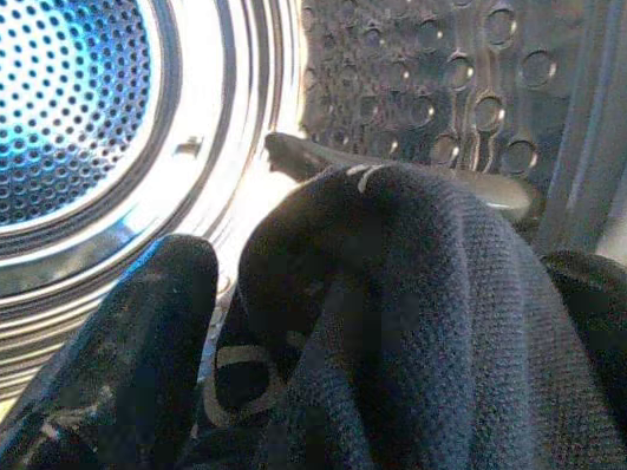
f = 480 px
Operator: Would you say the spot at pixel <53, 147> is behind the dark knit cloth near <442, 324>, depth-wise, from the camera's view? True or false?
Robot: True.
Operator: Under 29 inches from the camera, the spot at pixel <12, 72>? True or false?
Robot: True.
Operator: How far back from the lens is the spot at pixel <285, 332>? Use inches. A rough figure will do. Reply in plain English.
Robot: The picture puts the spot at pixel <285, 332> at a depth of 4 inches.
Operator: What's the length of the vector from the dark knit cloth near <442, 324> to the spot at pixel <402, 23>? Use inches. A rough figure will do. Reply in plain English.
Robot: distance from the dark knit cloth near <442, 324> to the spot at pixel <402, 23> is roughly 14 inches
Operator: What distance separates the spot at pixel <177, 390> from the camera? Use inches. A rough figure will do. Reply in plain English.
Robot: The distance between the lens and the spot at pixel <177, 390> is 3 inches.
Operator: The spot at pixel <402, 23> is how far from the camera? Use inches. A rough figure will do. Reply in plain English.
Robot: The spot at pixel <402, 23> sits 15 inches from the camera.
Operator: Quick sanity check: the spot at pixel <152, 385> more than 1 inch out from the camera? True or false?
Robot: True.
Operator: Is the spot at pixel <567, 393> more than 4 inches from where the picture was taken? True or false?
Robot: False.
